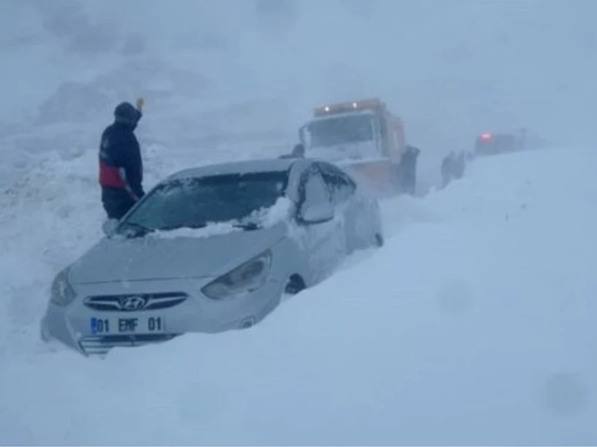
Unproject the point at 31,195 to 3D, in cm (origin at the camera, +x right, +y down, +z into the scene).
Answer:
(-354, -38, 981)

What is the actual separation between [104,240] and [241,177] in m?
1.30

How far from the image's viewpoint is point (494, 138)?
29.4 m

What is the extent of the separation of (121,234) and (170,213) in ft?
1.46

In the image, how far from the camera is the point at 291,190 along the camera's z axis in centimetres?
620

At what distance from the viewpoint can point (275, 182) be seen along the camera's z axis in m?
6.36

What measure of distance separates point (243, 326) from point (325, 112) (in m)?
11.5

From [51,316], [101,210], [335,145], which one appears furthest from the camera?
[335,145]

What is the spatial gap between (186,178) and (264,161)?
757 mm

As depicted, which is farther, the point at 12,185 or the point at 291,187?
the point at 12,185

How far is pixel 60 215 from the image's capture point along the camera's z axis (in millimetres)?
9200

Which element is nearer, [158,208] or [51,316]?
[51,316]

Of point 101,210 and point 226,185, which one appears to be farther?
point 101,210

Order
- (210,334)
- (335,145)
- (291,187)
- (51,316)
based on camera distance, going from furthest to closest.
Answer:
(335,145) > (291,187) > (51,316) > (210,334)

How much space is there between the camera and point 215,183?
653cm

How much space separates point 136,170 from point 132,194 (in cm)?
31

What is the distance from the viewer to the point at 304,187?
6.44 m

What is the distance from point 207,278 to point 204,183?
182 cm

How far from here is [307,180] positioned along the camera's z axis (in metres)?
6.60

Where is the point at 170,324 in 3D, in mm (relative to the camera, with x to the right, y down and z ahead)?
(-840, 661, 4781)

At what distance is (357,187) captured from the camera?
25.8 ft

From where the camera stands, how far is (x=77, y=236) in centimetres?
885

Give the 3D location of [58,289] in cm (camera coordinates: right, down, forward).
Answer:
(-176, 49, 542)
